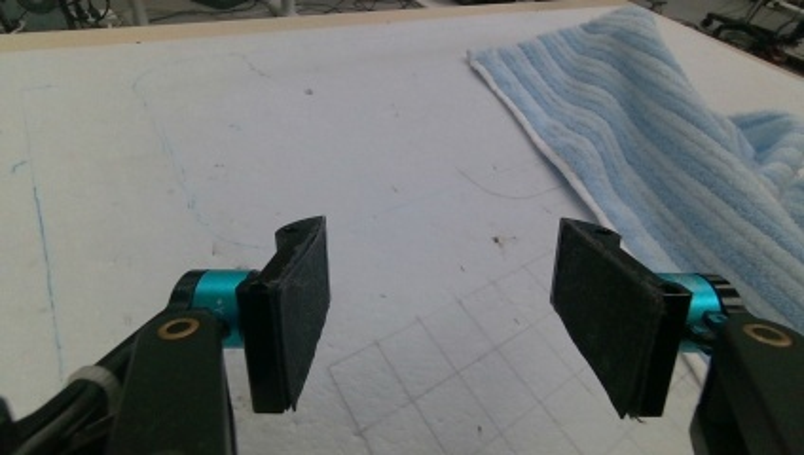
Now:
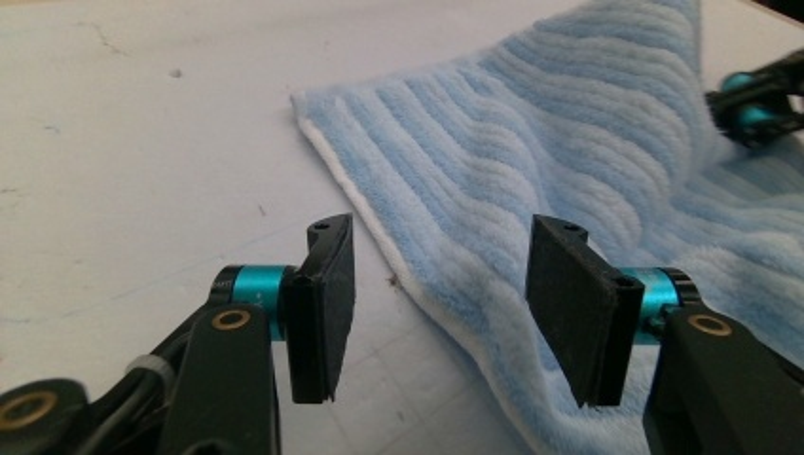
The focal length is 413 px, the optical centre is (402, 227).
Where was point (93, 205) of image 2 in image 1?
[276, 179]
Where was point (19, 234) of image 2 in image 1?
[234, 194]
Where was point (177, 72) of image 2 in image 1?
[309, 91]
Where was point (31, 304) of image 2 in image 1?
[255, 237]
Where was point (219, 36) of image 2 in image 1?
[332, 66]
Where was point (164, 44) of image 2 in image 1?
[293, 70]
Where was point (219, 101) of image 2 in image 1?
[344, 112]
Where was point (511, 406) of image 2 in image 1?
hidden
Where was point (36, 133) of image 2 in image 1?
[224, 129]
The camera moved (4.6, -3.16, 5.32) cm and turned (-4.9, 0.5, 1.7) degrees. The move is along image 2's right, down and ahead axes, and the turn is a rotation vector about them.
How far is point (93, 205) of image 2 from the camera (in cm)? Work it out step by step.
Same point in image 1: (276, 179)
Lens distortion: small
With the camera's turn undone = (276, 179) rotated by (4.9, -0.5, -1.7) degrees = (268, 146)
Parallax in x = 268 - 93 = 175 px
Pixels from centre = 268 - 402 = -134 px
Depth = (focal length · move right - pixels from centre · move ahead) / parallax = (413 · 4.6 - (-134) · 5.32) / 175 = (1899.8 - (-712.88)) / 175 = 2612.68 / 175 = 14.9 cm
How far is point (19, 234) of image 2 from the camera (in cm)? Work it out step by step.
Same point in image 1: (234, 194)
Lens distortion: small
With the camera's turn undone = (234, 194) rotated by (4.9, -0.5, -1.7) degrees = (227, 163)
Parallax in x = 227 - 19 = 208 px
Pixels from centre = 227 - 402 = -175 px
Depth = (focal length · move right - pixels from centre · move ahead) / parallax = (413 · 4.6 - (-175) · 5.32) / 208 = (1899.8 - (-931)) / 208 = 2830.8 / 208 = 13.6 cm
